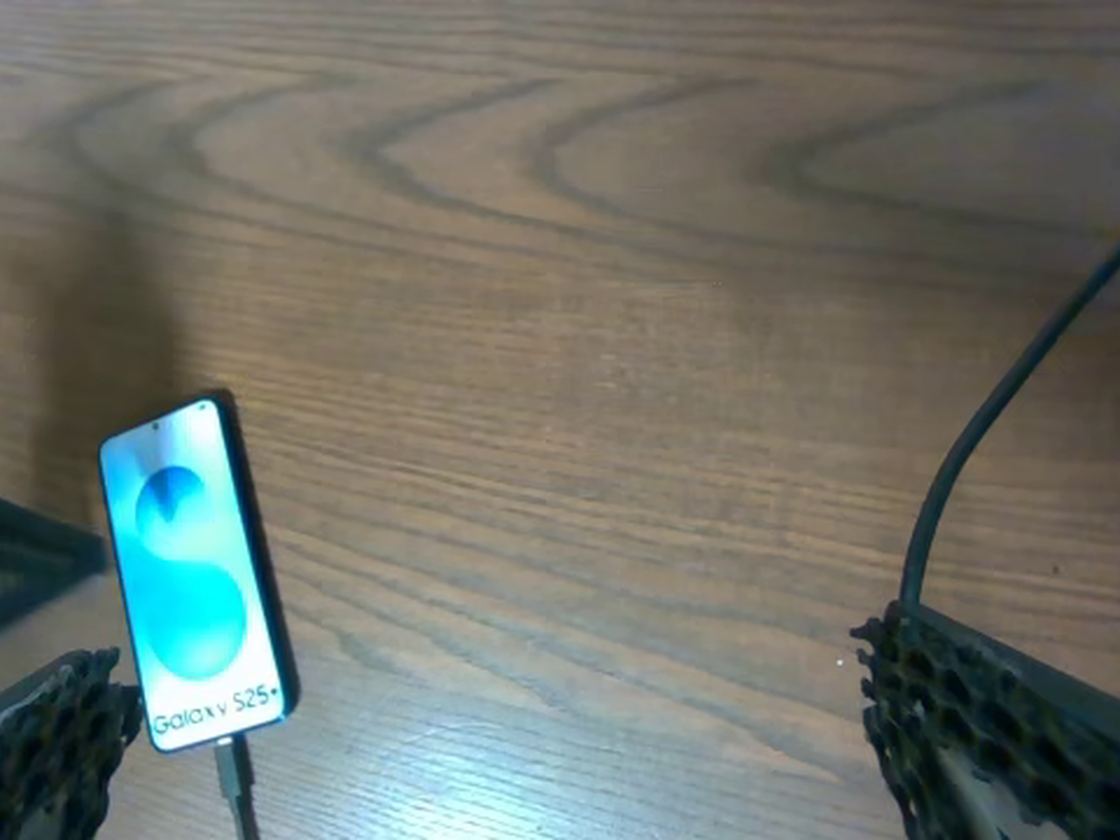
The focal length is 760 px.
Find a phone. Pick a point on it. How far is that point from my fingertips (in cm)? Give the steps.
Where the fingertips would meet: pixel (462, 693), depth: about 9.5 cm
Phone: pixel (215, 661), depth: about 34.7 cm
Forward = object depth - fingertip depth = 34.7 - 9.5 = 25.2 cm
Right of the fingertips: about -11.4 cm
Down from the fingertips: about 7.8 cm
Straight-line distance = sqrt(forward^2 + right^2 + down^2) = sqrt(25.2^2 + (-11.4)^2 + 7.8^2) = 28.7 cm
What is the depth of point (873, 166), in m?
0.32
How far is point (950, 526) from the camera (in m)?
0.29
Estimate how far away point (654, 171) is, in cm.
34.2
